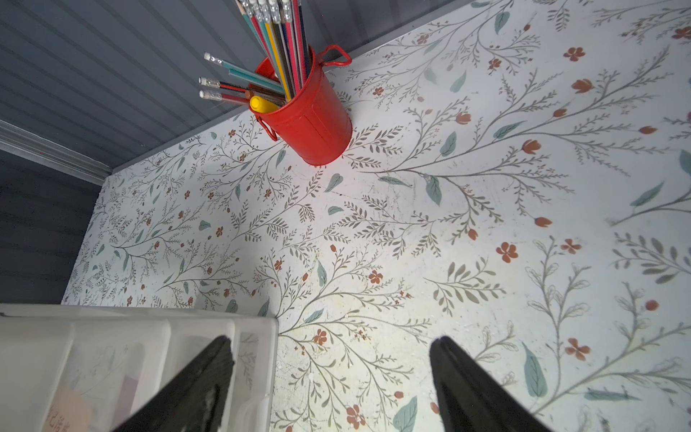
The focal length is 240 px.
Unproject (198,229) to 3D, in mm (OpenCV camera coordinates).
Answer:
(-246, 29, 436)

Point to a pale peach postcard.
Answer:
(68, 411)

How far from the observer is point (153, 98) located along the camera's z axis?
518 mm

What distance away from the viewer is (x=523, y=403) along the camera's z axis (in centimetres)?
18.9

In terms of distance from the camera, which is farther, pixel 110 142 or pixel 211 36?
pixel 110 142

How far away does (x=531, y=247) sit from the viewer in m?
0.22

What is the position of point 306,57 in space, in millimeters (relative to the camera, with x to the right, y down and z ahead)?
(-30, -153, 256)

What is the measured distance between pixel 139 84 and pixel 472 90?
60.4 cm

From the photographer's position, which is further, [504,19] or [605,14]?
[504,19]

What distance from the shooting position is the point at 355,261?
287 mm

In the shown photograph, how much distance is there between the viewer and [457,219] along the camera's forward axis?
252 millimetres

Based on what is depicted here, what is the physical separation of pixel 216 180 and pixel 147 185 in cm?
24.0

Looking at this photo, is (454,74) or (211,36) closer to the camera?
(454,74)

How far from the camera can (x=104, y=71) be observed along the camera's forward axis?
461mm

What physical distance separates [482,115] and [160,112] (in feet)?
2.10

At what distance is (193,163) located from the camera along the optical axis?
0.51m

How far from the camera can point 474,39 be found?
1.018ft

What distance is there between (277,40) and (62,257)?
0.81 m
